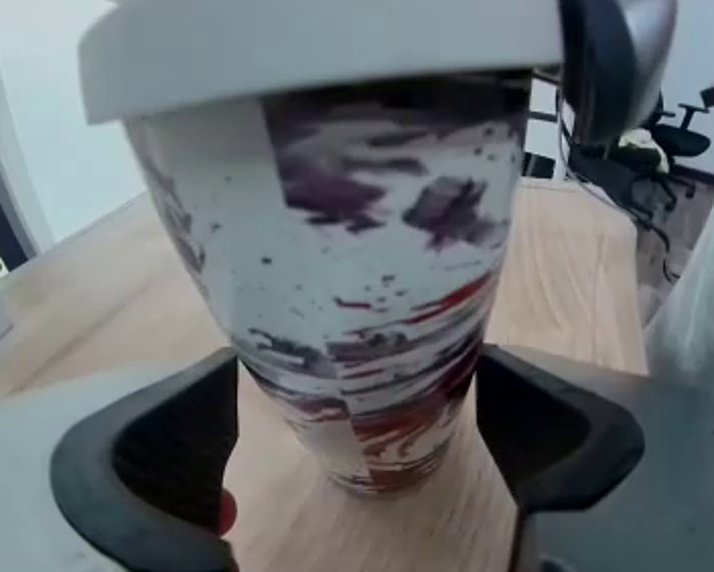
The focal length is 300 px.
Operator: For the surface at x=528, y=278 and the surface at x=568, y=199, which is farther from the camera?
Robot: The surface at x=568, y=199.
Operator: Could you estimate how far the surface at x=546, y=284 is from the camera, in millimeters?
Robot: 230 mm.
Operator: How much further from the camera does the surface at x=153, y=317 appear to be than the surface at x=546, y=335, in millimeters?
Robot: 46 mm.
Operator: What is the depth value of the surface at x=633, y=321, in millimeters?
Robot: 186 mm.
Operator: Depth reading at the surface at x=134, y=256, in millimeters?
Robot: 324 mm.
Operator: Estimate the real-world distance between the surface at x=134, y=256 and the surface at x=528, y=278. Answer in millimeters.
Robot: 418 mm.
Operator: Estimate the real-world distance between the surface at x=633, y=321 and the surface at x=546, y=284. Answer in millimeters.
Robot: 73 mm.
